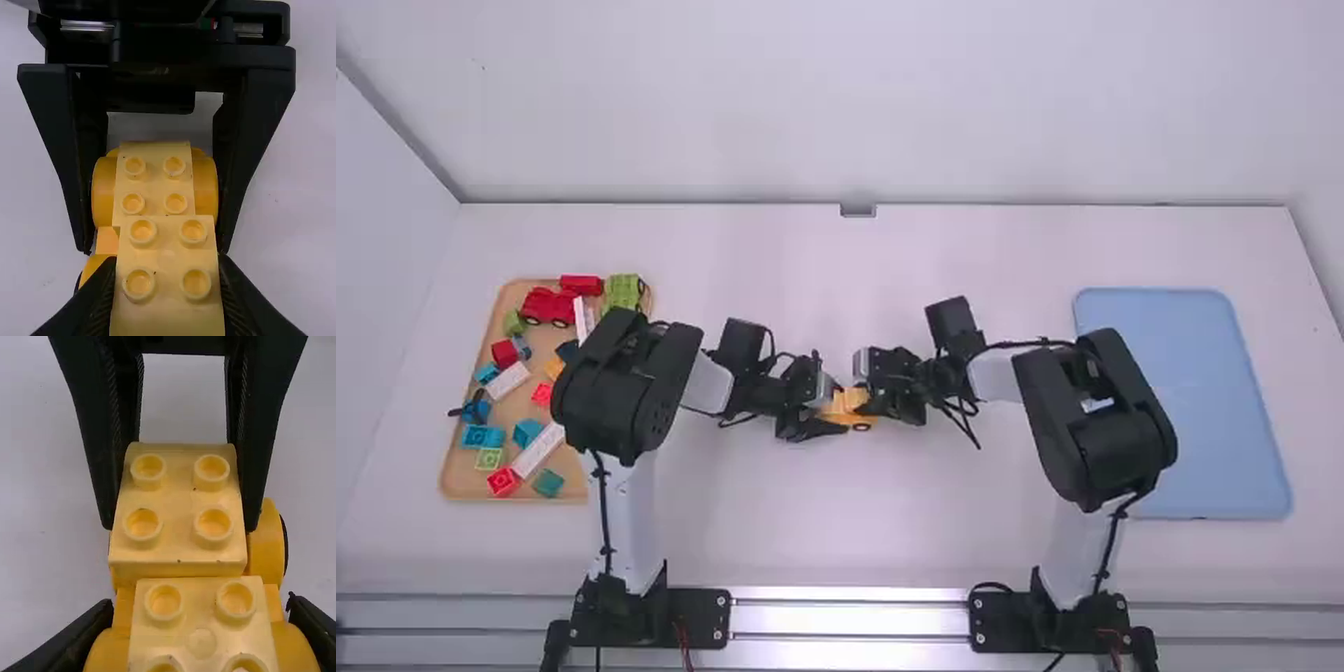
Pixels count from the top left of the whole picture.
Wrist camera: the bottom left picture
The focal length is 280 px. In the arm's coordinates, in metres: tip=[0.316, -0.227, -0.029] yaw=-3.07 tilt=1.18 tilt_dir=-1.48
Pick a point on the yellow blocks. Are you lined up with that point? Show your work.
Yellow blocks: pixel (202, 641)
Where the gripper would land if lowered straight down: (202, 613)
Gap right in the image ≈ 0.002 m
Gap up in the image ≈ -0.018 m
Image right, in the arm's axes = (cos(yaw), sin(yaw)) = (cos(-3.07), sin(-3.07)) = (-0.997, -0.072)
Image up, in the arm's axes = (-sin(yaw), cos(yaw)) = (0.072, -0.997)
Move = gap right × image right + gap up × image up = 0.002 × (-0.997, -0.072) + (-0.018) × (0.072, -0.997) = (-0.003, 0.018) m
New position = tip + move = (0.316, -0.227) + (-0.003, 0.018) = (0.313, -0.209) m
Distance to move = √((-0.003)² + 0.018²) = 0.018 m
Lined up (within 0.02 m)? 0.018 < 0.02, so yes
